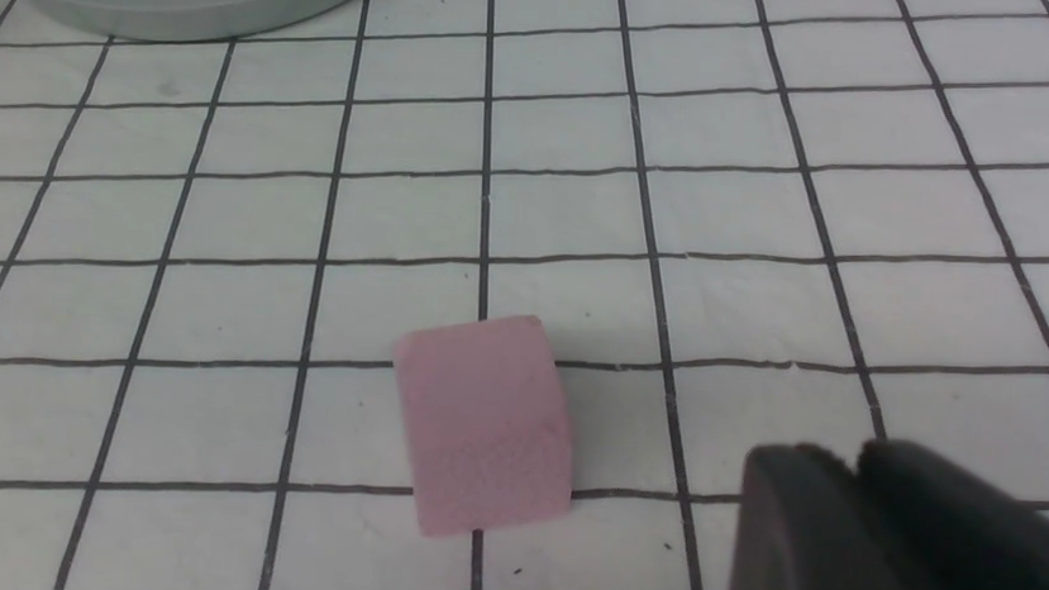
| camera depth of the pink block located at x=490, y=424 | 0.247m |
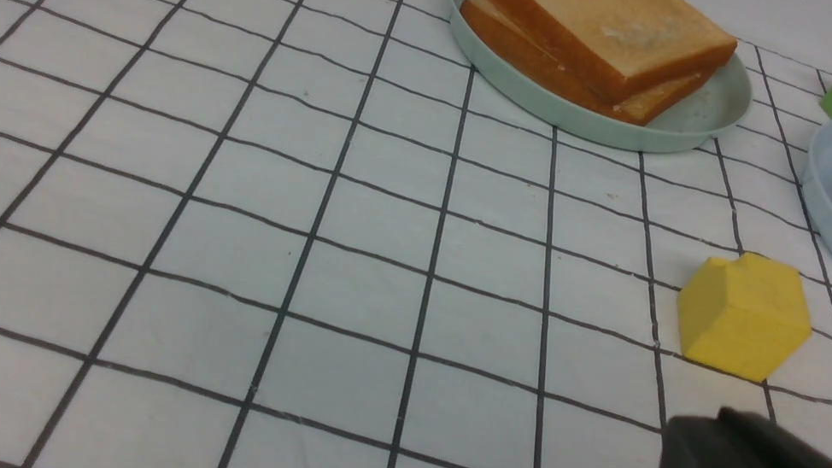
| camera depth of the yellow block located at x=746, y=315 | 0.289m |
